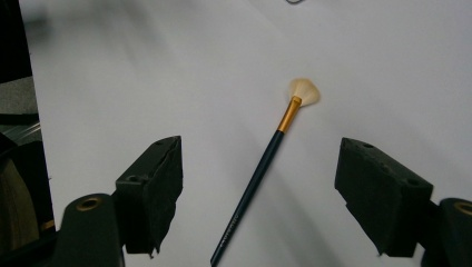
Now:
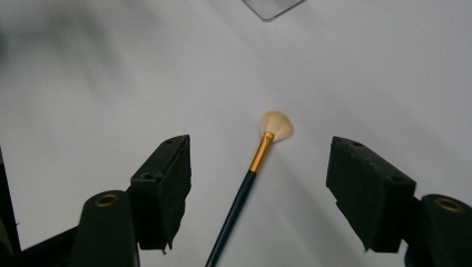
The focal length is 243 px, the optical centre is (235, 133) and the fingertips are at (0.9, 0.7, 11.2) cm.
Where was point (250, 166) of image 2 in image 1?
[278, 127]
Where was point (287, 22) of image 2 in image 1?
[314, 5]
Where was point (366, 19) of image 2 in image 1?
[393, 0]
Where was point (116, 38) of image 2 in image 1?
[158, 19]
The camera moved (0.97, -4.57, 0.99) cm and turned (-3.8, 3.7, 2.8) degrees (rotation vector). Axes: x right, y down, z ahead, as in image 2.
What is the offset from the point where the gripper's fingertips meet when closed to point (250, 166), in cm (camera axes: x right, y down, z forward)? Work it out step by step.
Same point in image 1: (278, 127)
Lens distortion: small
Without the rotation = (278, 127) rotated by (3.8, -3.7, -2.8) degrees = (261, 109)
Parallax in y = 109 - 166 = -57 px
Pixels from centre = 109 - 133 = -24 px
Depth = (focal length * move down - pixels from centre * move ahead) / parallax = (243 * (-4.57) - (-24) * 0.99) / (-57) = (-1110.51 - (-23.76)) / (-57) = -1086.75 / (-57) = 19.1 cm
Right of the camera = (x - centre x) * depth / focal length = (250 - 235) * 19.1 / 243 = 1.2 cm
Down from the camera = (y - centre y) * depth / focal length = (166 - 133) * 19.1 / 243 = 2.6 cm
Offset = (right, down, depth) - fingertips = (1.2, 2.6, 19.1) - (0.9, 0.7, 11.2) = (0.3, 1.9, 7.9) cm
If I closed now, would that point be between the fingertips? no
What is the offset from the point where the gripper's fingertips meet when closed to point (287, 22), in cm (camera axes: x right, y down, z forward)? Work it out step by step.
Same point in image 1: (314, 5)
Lens distortion: small
Without the rotation = (314, 5) rotated by (3.8, -3.7, -2.8) degrees = (293, -17)
Parallax in y = -17 - 22 = -39 px
Pixels from centre = -17 - 133 = -150 px
Depth = (focal length * move down - pixels from centre * move ahead) / parallax = (243 * (-4.57) - (-150) * 0.99) / (-39) = (-1110.51 - (-148.5)) / (-39) = -962.01 / (-39) = 24.7 cm
Right of the camera = (x - centre x) * depth / focal length = (287 - 235) * 24.7 / 243 = 5.3 cm
Down from the camera = (y - centre y) * depth / focal length = (22 - 133) * 24.7 / 243 = -11.3 cm
Offset = (right, down, depth) - fingertips = (5.3, -11.3, 24.7) - (0.9, 0.7, 11.2) = (4.4, -12.0, 13.5) cm
If I closed now, would that point be between the fingertips? no
